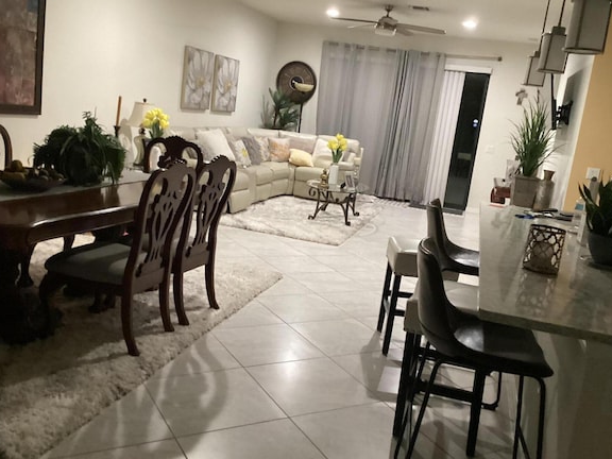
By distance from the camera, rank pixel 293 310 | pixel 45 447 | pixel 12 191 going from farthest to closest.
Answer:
pixel 293 310 > pixel 12 191 > pixel 45 447

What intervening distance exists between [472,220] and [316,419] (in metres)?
6.18

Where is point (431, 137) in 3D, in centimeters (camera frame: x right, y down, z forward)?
(200, -146, 865)

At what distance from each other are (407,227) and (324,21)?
3.70 metres

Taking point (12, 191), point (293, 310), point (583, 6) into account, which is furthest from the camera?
point (293, 310)

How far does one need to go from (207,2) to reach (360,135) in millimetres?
3268

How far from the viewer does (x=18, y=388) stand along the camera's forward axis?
7.44ft

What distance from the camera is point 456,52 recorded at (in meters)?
8.38

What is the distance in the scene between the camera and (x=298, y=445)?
2178 millimetres

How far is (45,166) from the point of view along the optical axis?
2.99 m

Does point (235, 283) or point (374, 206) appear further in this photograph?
point (374, 206)

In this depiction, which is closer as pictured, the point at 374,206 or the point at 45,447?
the point at 45,447

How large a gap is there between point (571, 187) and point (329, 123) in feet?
16.6

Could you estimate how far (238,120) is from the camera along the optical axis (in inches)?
329

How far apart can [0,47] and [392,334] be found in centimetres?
350

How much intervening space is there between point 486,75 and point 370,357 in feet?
22.0

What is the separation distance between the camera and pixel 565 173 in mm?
4760

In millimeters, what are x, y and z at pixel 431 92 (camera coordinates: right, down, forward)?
(1961, -2127, 8496)

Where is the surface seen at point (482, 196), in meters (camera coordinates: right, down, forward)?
(2.81, -0.53, 8.68)

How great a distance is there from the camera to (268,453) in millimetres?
2107

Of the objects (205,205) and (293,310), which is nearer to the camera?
(205,205)

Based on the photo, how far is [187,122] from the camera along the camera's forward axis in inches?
272

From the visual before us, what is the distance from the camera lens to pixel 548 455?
183cm
